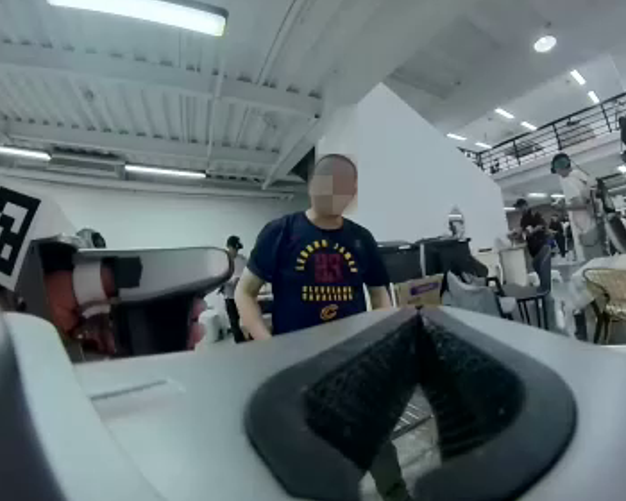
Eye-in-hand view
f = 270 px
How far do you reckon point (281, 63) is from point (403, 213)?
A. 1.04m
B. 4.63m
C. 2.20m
C. 2.20m
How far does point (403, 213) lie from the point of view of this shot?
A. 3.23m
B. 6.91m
A. 3.23m
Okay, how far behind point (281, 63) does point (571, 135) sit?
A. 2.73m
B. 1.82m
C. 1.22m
B. 1.82m
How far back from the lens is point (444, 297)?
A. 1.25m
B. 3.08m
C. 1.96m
C. 1.96m
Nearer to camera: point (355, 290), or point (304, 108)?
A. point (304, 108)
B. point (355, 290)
B. point (355, 290)
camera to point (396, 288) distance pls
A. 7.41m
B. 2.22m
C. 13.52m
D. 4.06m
B. 2.22m
